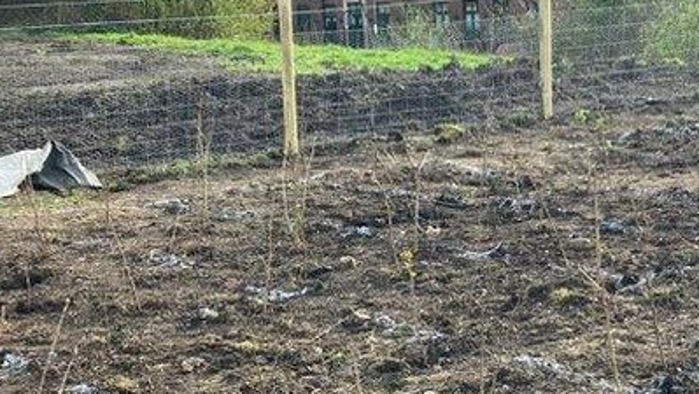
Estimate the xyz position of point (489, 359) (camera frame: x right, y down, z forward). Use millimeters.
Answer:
(511, 588, 3791)

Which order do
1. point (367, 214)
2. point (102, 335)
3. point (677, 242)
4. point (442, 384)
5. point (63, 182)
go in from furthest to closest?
point (63, 182) → point (367, 214) → point (677, 242) → point (102, 335) → point (442, 384)

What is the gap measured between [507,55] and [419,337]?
12073 millimetres

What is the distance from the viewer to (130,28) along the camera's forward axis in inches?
766

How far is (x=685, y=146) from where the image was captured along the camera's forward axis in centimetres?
816

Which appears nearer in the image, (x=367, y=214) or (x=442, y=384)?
(x=442, y=384)

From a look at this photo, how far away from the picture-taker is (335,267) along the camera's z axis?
5.13 meters

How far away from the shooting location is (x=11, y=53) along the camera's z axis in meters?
15.0

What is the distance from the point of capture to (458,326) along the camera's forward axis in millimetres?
4155

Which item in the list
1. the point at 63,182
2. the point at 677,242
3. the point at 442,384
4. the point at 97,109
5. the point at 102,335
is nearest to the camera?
the point at 442,384

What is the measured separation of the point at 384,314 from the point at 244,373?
2.58ft

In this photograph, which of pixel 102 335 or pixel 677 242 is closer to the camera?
pixel 102 335

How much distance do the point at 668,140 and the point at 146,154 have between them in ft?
14.1

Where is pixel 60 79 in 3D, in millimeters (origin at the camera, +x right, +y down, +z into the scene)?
(-3424, -1408, 12496)

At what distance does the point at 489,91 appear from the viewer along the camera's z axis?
11.2 metres

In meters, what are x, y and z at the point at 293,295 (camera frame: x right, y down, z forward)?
(-0.25, 0.44, 4.73)

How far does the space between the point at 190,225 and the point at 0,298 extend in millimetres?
1504

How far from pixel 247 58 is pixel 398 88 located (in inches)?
164

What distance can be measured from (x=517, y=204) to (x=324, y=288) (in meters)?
1.93

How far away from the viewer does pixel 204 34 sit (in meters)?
19.8

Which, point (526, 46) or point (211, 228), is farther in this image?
point (526, 46)

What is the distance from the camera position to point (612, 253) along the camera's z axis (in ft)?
16.7

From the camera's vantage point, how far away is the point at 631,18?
16.1 meters
